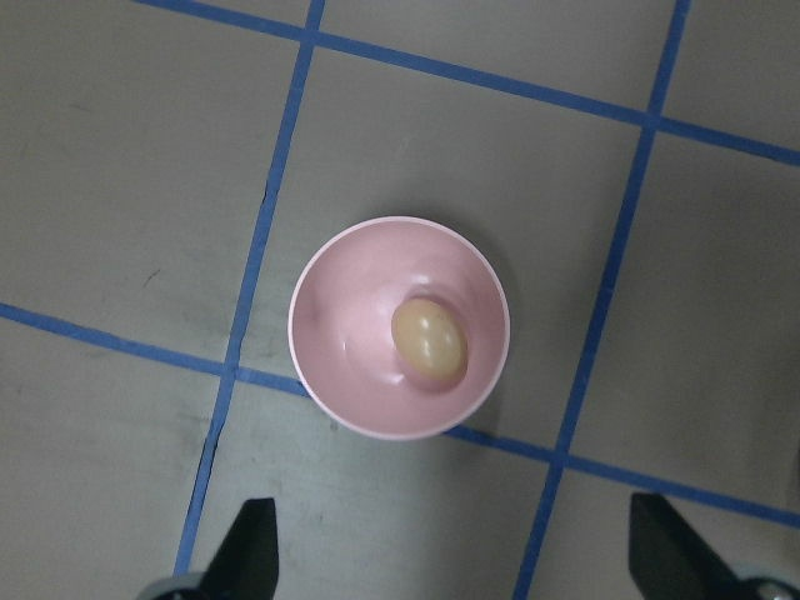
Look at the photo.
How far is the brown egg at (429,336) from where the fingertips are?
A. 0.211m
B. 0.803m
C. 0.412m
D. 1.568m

A

